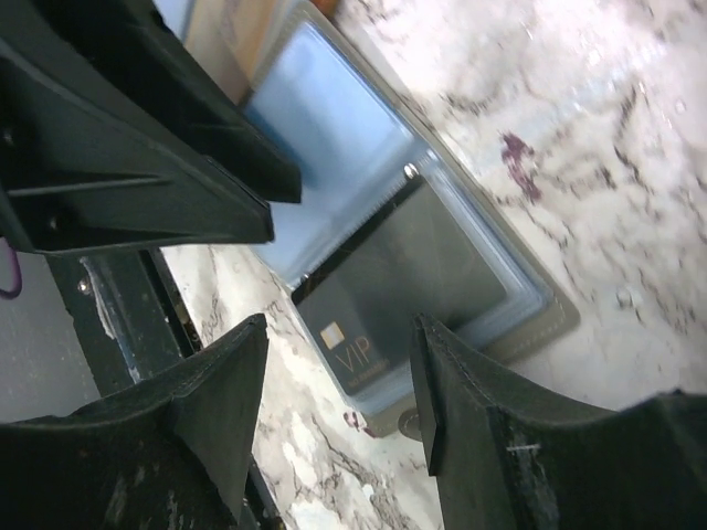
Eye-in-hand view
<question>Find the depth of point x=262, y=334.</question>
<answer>5.5 inches</answer>
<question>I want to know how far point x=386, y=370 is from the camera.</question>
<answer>6.9 inches</answer>
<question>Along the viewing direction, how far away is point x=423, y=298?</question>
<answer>6.3 inches</answer>
